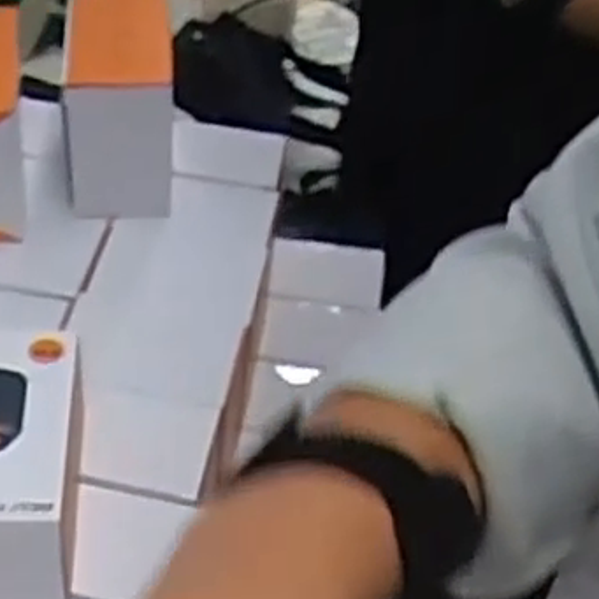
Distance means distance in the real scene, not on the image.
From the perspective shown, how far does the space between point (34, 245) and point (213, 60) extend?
0.553 m

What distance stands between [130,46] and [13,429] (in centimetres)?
33.3

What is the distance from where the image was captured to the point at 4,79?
0.656 metres

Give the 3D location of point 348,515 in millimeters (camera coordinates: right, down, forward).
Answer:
(13, 58, 319)

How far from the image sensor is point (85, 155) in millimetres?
696

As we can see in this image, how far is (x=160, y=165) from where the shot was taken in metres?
0.730

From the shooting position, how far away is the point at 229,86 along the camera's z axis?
49.56 inches

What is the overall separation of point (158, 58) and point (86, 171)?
0.117m

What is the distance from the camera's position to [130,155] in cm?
71.1

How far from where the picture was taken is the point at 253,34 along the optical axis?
1.300 m

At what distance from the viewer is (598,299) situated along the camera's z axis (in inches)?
15.58

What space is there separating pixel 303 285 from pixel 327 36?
0.608m

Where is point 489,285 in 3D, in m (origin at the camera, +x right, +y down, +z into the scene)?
(0.064, -0.005, 0.405)

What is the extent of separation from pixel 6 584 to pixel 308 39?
0.987 meters

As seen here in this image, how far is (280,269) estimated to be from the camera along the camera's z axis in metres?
0.886

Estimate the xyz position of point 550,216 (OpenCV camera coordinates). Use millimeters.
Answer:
(86, -29, 411)

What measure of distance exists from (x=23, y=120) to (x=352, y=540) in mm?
552

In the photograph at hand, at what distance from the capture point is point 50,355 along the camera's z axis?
545 millimetres
